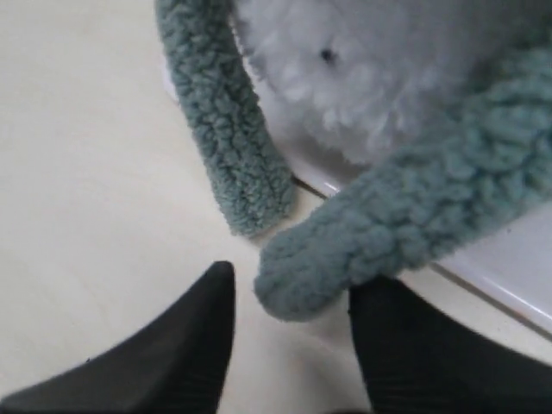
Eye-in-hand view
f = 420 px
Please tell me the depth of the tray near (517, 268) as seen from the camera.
Maybe 147 mm.

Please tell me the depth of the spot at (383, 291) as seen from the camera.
Maybe 93 mm.

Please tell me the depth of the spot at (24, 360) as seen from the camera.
Maybe 202 mm.

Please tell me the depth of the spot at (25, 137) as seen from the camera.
Maybe 249 mm.

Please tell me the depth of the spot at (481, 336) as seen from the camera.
Maybe 75 mm.

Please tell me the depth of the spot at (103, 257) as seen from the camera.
Maybe 205 mm.

